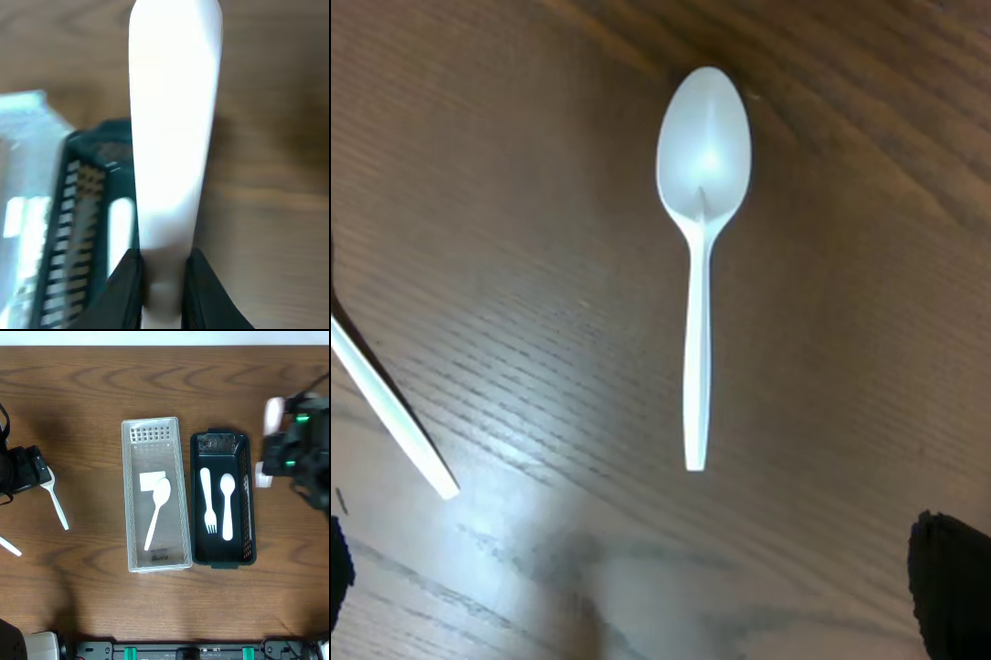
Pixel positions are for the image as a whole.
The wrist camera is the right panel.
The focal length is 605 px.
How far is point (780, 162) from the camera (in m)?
0.250
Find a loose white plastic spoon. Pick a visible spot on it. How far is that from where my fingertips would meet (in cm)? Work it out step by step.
Where the fingertips would meet: pixel (614, 547), depth ≈ 9.5 cm
Loose white plastic spoon: pixel (698, 260), depth ≈ 25.3 cm
Forward = object depth − fingertip depth = 25.3 − 9.5 = 15.8 cm
Right of the fingertips ≈ 3.4 cm
Down from the fingertips ≈ -6.5 cm
Distance = √(forward² + right² + down²) = √(15.8² + 3.4² + (-6.5)²) = 17.4 cm
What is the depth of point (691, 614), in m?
0.289
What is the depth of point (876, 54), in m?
0.242
